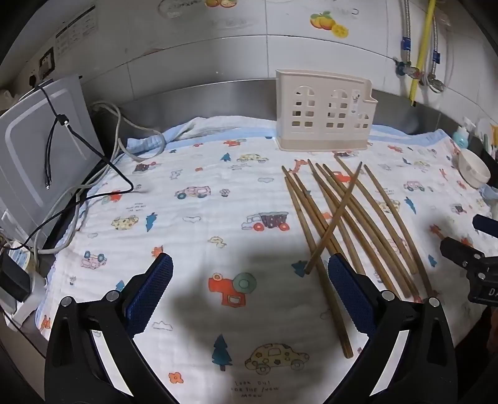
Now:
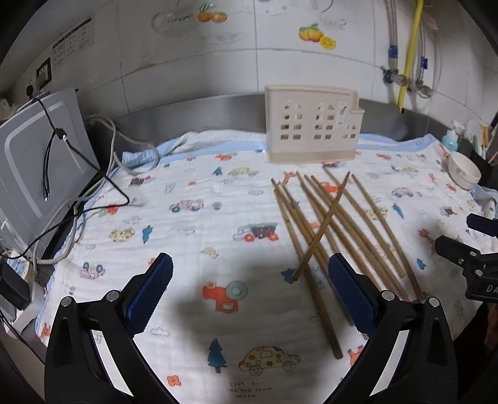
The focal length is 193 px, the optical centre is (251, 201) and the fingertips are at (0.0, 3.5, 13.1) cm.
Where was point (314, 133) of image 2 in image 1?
[326, 120]
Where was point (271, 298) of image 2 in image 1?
[280, 292]
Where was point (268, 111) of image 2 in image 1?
[279, 97]
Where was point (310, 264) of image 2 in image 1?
[322, 257]
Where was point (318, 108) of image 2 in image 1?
[331, 95]
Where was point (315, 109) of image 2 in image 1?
[328, 96]
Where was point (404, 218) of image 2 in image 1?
[416, 213]
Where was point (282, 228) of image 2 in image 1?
[293, 218]
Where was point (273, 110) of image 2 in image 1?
[285, 95]
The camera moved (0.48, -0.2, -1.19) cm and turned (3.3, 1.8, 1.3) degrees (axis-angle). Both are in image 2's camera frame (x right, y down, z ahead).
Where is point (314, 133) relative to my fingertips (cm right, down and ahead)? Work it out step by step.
Match in image 1: (326, 120)
Lens distortion: too large to triangulate
Depth by eye ≈ 31.4 cm
Right of the camera ≈ 11.2 cm
Down from the camera ≈ -12.1 cm
Offset = (right, down, depth) - fingertips = (11.2, -12.1, 31.4) - (0.0, 3.5, 13.1) = (11.2, -15.6, 18.3) cm
Between the fingers? no
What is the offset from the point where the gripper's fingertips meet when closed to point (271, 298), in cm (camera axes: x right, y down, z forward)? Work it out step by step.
Match in image 1: (280, 292)
Lens distortion: small
Without the rotation = (280, 292) rotated by (-3.3, -1.8, -1.3) degrees = (277, 305)
Disparity in y = 305 - 298 = 7 px, too small to triangulate
Depth by eye ≈ 16.5 cm
Right of the camera ≈ 1.9 cm
Down from the camera ≈ 9.3 cm
Offset = (right, down, depth) - fingertips = (1.9, 9.3, 16.5) - (0.0, 3.5, 13.1) = (1.9, 5.8, 3.4) cm
Between the fingers? no
